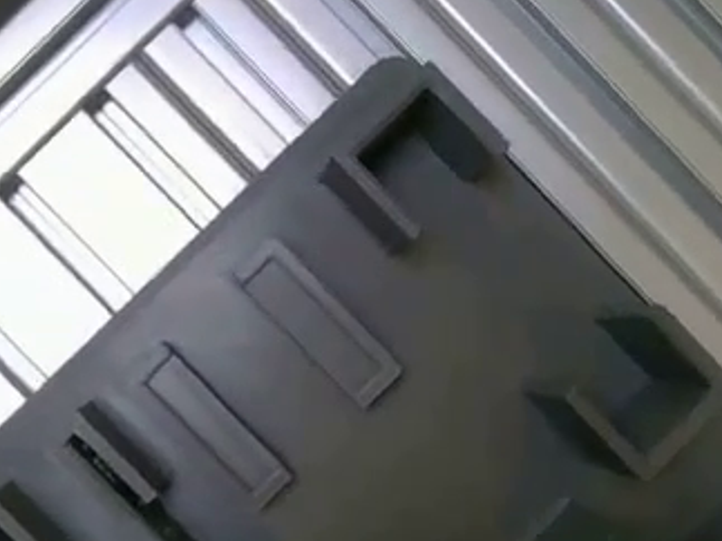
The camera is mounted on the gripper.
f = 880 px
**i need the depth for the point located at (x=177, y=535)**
26.2 cm

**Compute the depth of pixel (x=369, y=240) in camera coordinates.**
28.4 cm

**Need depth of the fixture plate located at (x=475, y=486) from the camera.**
28.1 cm

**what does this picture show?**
a tilted close-up of a dark grey plate with raised corner brackets and rectangular outlines, with metal-looking rails and bright slats behind it.

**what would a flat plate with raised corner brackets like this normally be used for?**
probably holding a part in place

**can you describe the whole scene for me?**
a dark grey plate with raised walls and rectangular frames on it sits at an angle across the view. behind it on the left there's a bright area crossed by slats or bars, and on the upper right there are long metallic-looking rails. the lighting is strong in the background, so the plate looks fairly dim.

